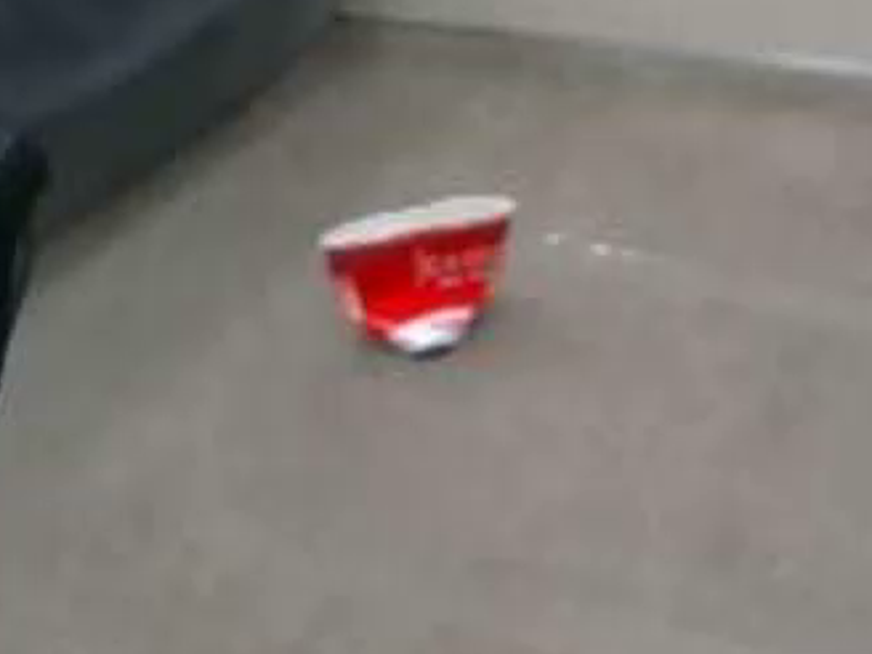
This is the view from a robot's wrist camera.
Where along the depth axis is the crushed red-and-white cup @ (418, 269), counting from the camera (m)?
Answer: 1.033 m
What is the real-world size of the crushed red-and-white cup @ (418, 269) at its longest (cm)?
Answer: 12.9 cm
